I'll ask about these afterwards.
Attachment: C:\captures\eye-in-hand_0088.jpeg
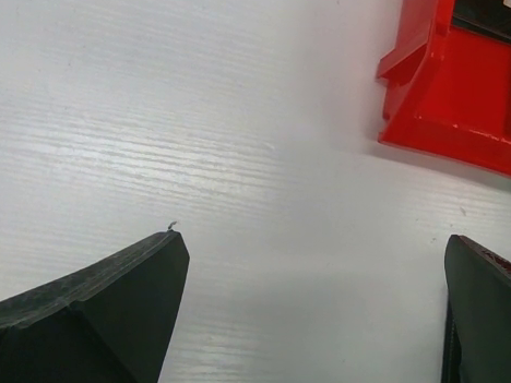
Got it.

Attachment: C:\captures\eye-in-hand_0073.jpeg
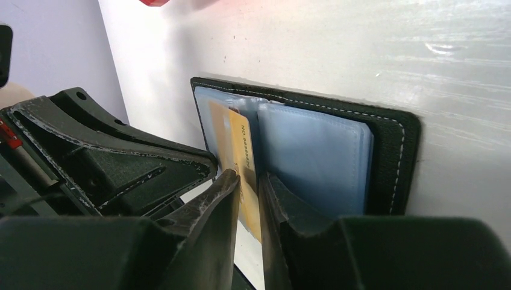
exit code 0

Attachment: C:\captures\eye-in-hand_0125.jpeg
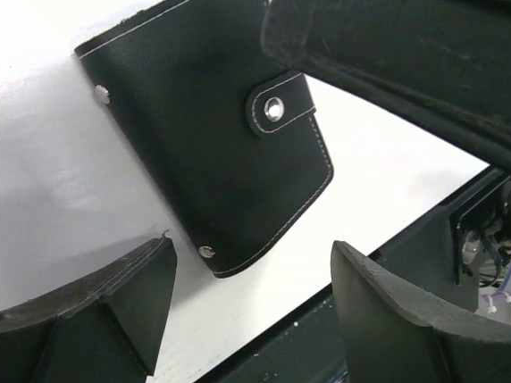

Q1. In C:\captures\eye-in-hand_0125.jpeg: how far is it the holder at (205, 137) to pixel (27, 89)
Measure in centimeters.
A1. 6.0

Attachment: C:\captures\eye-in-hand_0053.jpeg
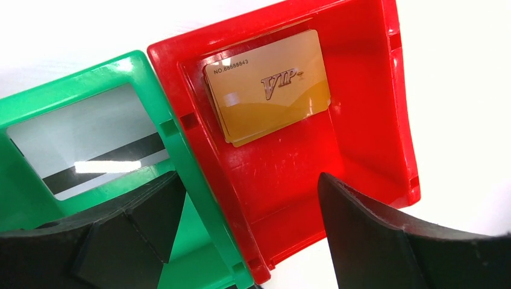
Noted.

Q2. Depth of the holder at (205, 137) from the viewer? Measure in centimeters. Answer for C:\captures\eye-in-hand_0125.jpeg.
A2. 14.7

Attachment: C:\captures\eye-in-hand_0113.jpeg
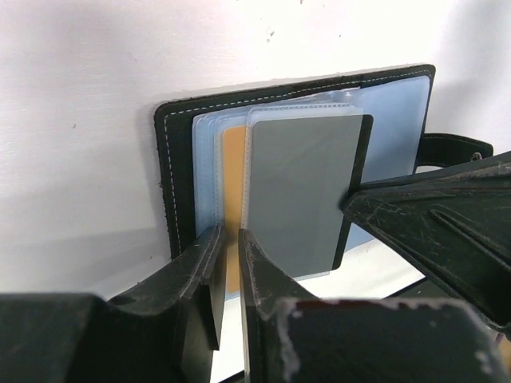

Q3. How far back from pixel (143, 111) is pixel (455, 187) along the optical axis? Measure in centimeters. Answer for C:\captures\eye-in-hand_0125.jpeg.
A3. 18.3

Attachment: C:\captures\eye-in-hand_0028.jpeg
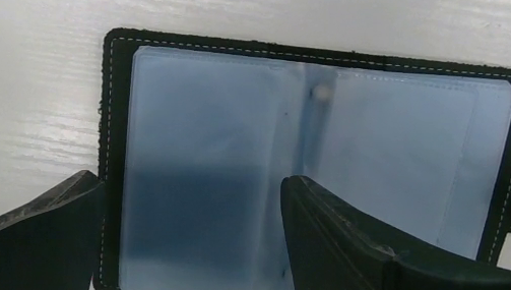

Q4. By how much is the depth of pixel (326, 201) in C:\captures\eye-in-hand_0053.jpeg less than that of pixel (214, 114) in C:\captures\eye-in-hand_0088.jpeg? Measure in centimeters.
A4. 17.1

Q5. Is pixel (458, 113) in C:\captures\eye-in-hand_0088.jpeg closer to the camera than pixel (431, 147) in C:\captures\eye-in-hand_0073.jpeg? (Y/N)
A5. N

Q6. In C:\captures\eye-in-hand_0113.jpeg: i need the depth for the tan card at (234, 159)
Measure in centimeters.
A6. 13.7

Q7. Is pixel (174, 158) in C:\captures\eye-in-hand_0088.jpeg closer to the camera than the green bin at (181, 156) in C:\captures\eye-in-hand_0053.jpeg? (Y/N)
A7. N

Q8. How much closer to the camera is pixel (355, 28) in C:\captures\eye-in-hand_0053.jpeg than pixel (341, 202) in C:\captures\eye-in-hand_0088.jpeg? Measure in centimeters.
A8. 15.1

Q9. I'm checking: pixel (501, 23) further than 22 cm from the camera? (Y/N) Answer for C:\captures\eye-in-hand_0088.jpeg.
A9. Y

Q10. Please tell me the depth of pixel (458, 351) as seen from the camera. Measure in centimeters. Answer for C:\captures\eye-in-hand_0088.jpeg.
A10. 31.0

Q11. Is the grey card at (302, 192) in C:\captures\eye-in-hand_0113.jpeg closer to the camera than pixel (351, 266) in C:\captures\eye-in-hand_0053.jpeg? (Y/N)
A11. N

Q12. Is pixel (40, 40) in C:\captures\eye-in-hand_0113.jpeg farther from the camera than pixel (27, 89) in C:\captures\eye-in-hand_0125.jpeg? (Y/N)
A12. N

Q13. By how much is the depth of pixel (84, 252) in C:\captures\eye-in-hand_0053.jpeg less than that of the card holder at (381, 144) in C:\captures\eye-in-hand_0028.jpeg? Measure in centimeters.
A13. 10.6

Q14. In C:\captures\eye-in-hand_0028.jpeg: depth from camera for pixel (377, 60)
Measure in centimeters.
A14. 16.7

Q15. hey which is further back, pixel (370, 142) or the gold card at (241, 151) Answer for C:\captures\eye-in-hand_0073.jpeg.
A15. gold card at (241, 151)

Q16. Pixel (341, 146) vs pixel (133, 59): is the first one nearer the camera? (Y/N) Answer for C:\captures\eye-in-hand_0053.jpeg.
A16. N

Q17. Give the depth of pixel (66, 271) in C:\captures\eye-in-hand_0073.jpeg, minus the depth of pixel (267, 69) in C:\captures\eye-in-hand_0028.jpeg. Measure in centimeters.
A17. -13.1

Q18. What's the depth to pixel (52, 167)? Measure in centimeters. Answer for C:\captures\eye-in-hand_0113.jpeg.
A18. 11.1

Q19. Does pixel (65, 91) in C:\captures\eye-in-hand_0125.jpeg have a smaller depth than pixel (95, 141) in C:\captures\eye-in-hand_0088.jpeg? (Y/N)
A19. Y

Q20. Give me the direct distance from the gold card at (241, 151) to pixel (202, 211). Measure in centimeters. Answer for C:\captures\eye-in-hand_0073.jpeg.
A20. 6.7

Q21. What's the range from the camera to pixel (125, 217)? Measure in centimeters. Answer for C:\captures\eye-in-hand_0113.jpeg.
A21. 13.2

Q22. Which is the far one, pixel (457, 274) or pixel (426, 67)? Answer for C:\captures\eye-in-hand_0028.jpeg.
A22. pixel (426, 67)

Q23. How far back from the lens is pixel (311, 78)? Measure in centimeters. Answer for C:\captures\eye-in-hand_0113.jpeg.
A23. 15.3

